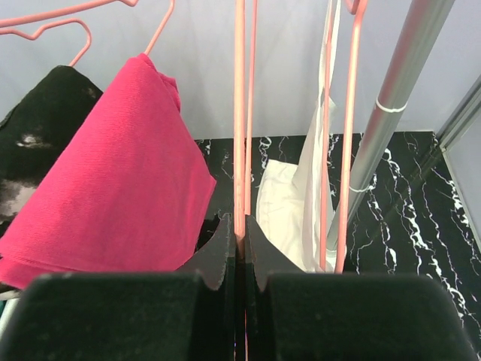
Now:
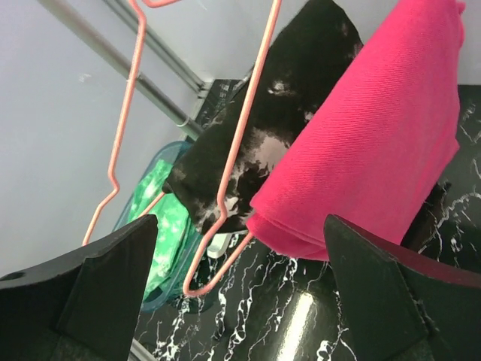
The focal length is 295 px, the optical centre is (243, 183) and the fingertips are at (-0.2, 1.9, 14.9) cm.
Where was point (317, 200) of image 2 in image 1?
[68, 231]
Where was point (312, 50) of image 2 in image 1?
[61, 108]
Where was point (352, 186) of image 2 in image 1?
[104, 215]
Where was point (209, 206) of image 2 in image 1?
out of view
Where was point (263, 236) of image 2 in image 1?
[12, 279]
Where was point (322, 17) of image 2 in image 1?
[68, 82]
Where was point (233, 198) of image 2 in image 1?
out of view
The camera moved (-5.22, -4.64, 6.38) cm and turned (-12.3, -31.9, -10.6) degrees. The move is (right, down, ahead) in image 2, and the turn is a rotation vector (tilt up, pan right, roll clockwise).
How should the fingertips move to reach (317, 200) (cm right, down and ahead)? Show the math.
Match in image 1: (68, 231)
Lens distortion: small
Corrected for the turn = (68, 231) rotated by (12.3, 31.9, 10.6) degrees = (250, 150)
Shift in x = 250 − 317 = -67 px
Pixels from centre = 250 − 243 = 7 px
Depth = (focal length × move right − pixels from centre × move ahead) / shift = (295 × (-5.22) − 7 × 6.38) / (-67) = (-1539.9 − 44.66) / (-67) = -1584.56 / (-67) = 23.7 cm
Right of the camera = (x − centre x) × depth / focal length = (317 − 243) × 23.7 / 295 = 5.9 cm
Down from the camera = (y − centre y) × depth / focal length = (200 − 183) × 23.7 / 295 = 1.4 cm
From the fingertips = (right, down, depth) − fingertips = (5.9, 1.4, 23.7) − (-0.2, 1.9, 14.9) = (6.1, -0.5, 8.8) cm
If I closed now, would that point be between the fingertips? no
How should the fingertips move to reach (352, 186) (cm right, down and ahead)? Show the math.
Match in image 1: (104, 215)
Lens distortion: small
Corrected for the turn = (104, 215) rotated by (12.3, 31.9, 10.6) degrees = (280, 141)
Shift in x = 280 − 352 = -72 px
Pixels from centre = 280 − 243 = 37 px
Depth = (focal length × move right − pixels from centre × move ahead) / shift = (295 × (-5.22) − 37 × 6.38) / (-72) = (-1539.9 − 236.06) / (-72) = -1775.96 / (-72) = 24.7 cm
Right of the camera = (x − centre x) × depth / focal length = (352 − 243) × 24.7 / 295 = 9.1 cm
Down from the camera = (y − centre y) × depth / focal length = (186 − 183) × 24.7 / 295 = 0.3 cm
From the fingertips = (right, down, depth) − fingertips = (9.1, 0.3, 24.7) − (-0.2, 1.9, 14.9) = (9.3, -1.6, 9.8) cm
If I closed now, would that point be between the fingertips? no
